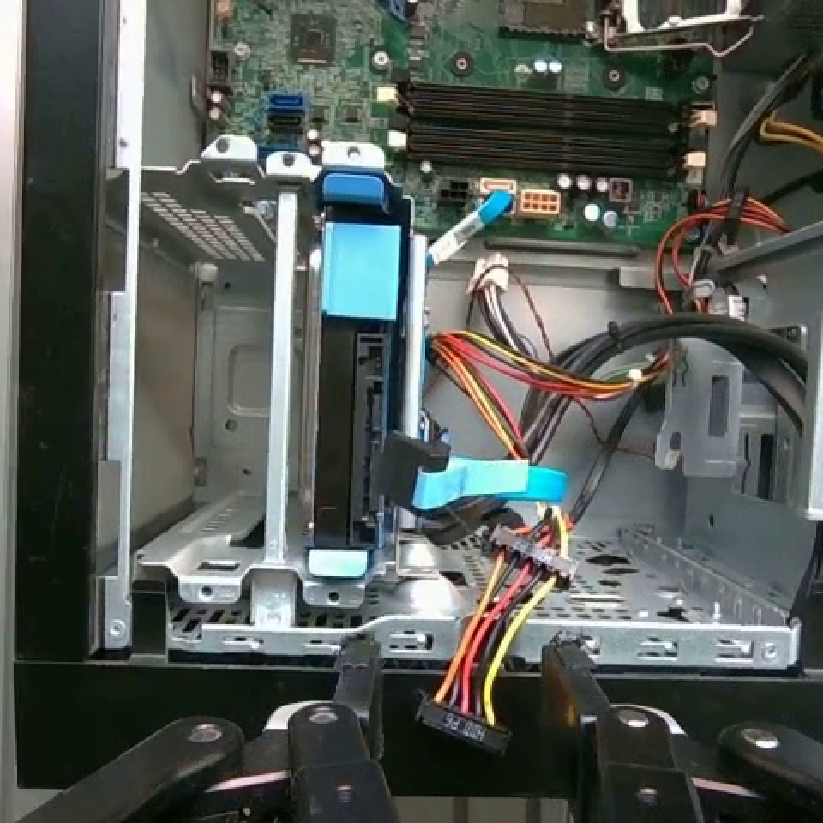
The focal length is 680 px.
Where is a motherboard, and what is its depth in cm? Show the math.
Pixel: (486, 95)
Endpoints: (207, 115), (698, 125)
Apparent size = √((698 − 207)² + (125 − 115)²) = 491 px
True size ≈ 22.9 cm
Depth = focal length × true size ÷ apparent size = 680 × 22.9 ÷ 491 = 31.7 cm
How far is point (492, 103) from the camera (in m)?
0.323
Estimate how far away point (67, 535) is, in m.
0.173
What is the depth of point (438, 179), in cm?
32.7
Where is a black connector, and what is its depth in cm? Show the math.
Pixel: (470, 729)
Endpoints: (418, 708), (506, 743)
Apparent size = √((506 − 418)² + (743 − 708)²) = 95 px
True size ≈ 2.4 cm
Depth = focal length × true size ÷ apparent size = 680 × 2.4 ÷ 95 = 17.2 cm
